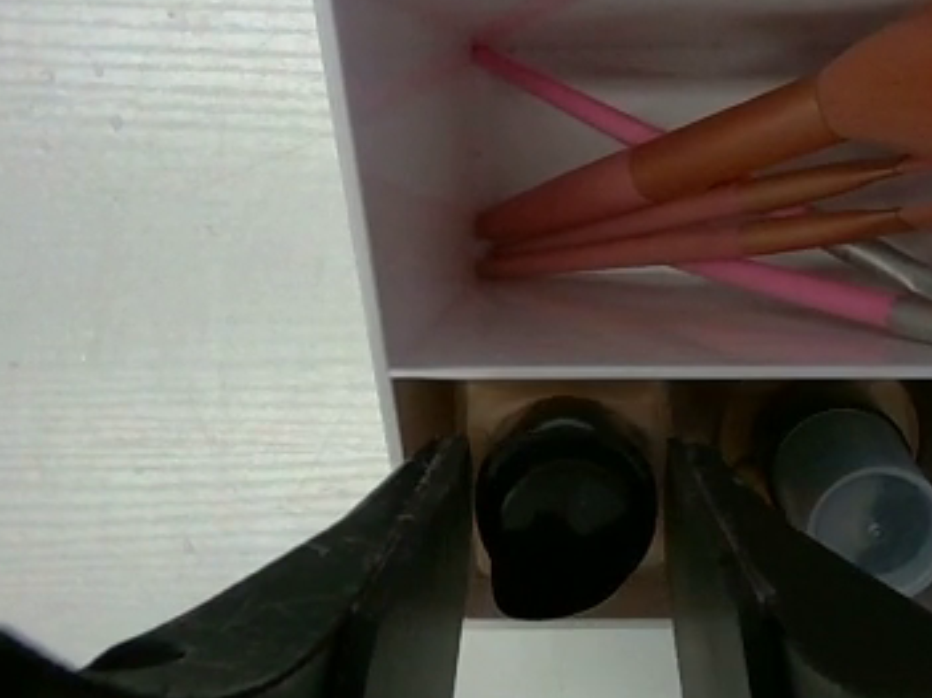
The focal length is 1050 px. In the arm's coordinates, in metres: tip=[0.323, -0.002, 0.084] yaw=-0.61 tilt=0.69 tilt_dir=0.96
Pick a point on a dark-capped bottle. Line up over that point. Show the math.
Dark-capped bottle: pixel (569, 510)
Where the gripper would land: (564, 460)
Error right in the picture ≈ 0.001 m
Error up in the picture ≈ -0.001 m
Picture right, in the arm's axes = (cos(yaw), sin(yaw)) = (cos(-0.61), sin(-0.61)) = (0.820, -0.573)
Picture up, in the arm's axes = (-sin(yaw), cos(yaw)) = (0.573, 0.820)
Move = error right * picture right + error up * picture up = 0.001 * (0.820, -0.573) + (-0.001) * (0.573, 0.820) = (0.000, -0.001) m
Goal = tip + move = (0.323, -0.002) + (0.000, -0.001) = (0.323, -0.003) m
Distance to move = sqrt(0.000^2 + (-0.001)^2) = 0.001 m
Lined up already (within 0.02 m)? 0.001 < 0.02, so yes
